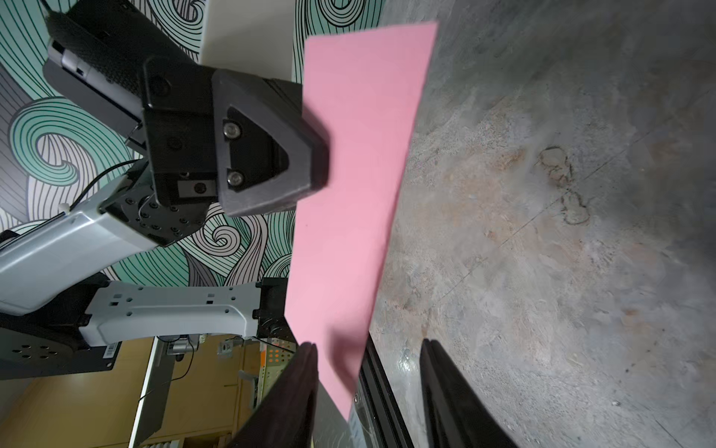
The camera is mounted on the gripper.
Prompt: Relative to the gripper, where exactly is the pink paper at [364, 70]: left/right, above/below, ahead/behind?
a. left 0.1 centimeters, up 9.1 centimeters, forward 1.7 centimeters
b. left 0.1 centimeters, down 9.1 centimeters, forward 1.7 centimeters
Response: a

